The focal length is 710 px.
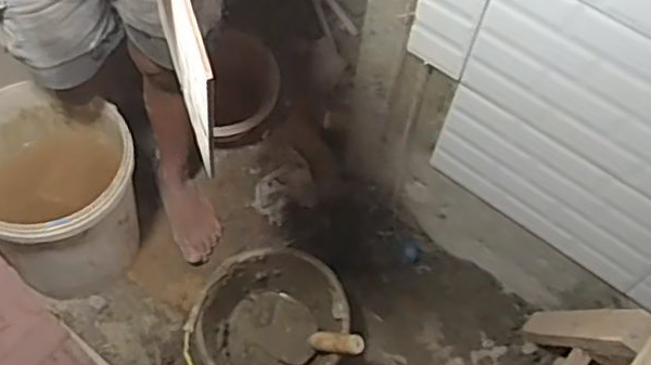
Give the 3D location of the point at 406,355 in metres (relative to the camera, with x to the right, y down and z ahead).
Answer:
(0.172, 0.375, 1.545)

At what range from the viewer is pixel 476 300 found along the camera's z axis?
1.588 meters

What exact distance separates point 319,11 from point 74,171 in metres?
0.788

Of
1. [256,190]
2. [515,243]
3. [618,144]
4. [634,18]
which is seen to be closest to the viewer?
[634,18]

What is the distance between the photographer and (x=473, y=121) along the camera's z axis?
1221 millimetres

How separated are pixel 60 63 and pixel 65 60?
10mm

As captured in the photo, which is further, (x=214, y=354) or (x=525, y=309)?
(x=525, y=309)

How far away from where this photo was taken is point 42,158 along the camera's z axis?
4.508 ft

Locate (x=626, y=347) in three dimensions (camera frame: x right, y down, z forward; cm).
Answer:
(41.0, 22.7, 101.3)

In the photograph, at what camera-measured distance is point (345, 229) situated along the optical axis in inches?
64.02

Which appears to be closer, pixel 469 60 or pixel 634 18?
pixel 634 18

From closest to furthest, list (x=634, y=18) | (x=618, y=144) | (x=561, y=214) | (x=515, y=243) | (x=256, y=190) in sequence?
(x=634, y=18) < (x=618, y=144) < (x=561, y=214) < (x=515, y=243) < (x=256, y=190)

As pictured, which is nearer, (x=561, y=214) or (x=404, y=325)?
(x=561, y=214)

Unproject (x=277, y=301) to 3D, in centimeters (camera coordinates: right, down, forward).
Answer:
(-10.4, 25.6, 150.8)

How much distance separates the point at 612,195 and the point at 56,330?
2.807 feet

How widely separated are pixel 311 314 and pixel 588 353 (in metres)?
0.528

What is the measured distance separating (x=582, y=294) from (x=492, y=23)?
0.638 meters

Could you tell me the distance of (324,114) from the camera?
5.517 feet

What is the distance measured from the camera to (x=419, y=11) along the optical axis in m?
1.114

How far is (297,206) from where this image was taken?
163.7 centimetres

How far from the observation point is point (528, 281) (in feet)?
4.939

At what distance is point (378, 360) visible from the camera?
150.1 centimetres

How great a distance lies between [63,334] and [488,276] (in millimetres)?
1146
